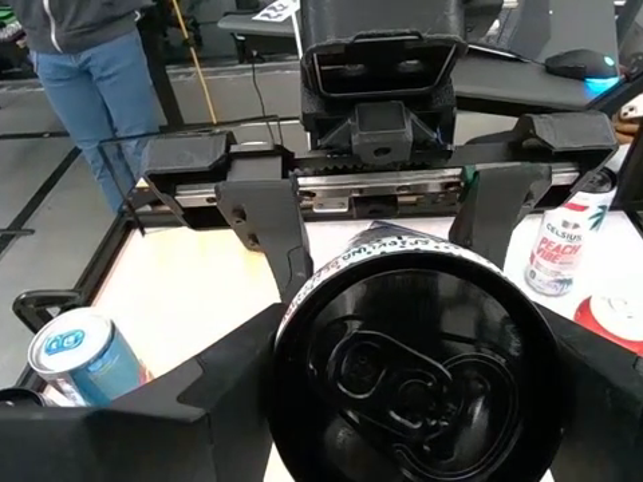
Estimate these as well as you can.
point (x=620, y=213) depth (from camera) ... 0.6 metres.
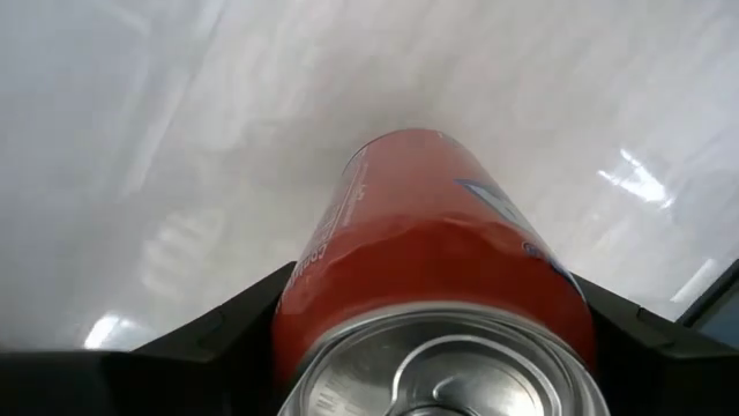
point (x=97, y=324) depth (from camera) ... 0.2 metres.
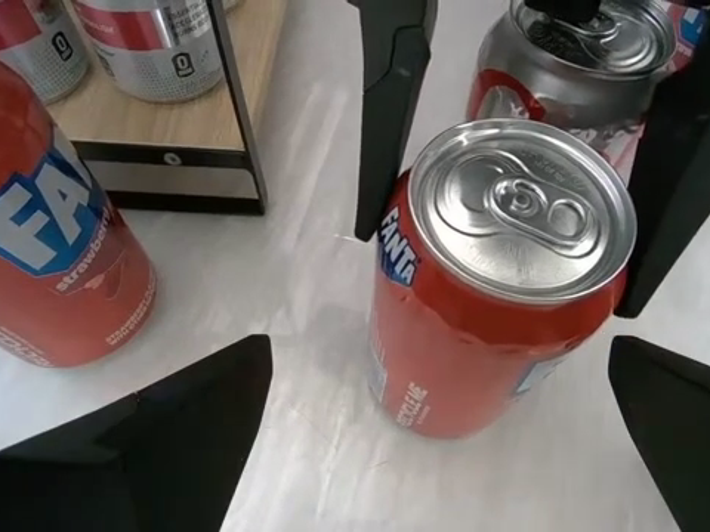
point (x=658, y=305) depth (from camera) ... 0.2 metres.
